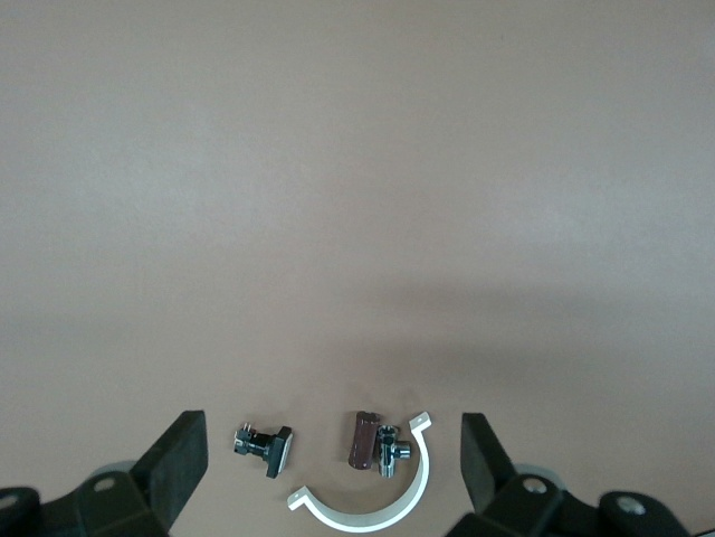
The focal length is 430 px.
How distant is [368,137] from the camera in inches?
19.80

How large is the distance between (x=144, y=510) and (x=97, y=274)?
0.481 meters

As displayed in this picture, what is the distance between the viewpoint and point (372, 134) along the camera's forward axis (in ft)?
1.651

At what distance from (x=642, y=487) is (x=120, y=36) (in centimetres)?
84.4

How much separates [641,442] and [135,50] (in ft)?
2.556

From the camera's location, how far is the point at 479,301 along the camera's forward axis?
0.529 m

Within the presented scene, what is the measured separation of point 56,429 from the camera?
0.505 m

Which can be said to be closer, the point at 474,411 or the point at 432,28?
the point at 432,28

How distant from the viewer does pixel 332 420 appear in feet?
1.731

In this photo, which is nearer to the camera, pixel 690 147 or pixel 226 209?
pixel 226 209

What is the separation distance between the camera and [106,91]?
0.478 m

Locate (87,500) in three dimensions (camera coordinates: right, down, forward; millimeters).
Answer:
(-63, 53, 100)

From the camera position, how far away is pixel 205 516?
0.526 m

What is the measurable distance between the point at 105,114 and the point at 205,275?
0.209 metres

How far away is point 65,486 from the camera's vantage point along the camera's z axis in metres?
0.511

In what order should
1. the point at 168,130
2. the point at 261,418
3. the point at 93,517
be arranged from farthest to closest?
1. the point at 261,418
2. the point at 168,130
3. the point at 93,517

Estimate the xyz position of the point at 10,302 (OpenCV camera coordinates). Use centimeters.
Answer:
(-40.0, 3.3, 48.9)

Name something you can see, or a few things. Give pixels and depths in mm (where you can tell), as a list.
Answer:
- white half-ring (387, 519)
- small black switch (265, 446): 500 mm
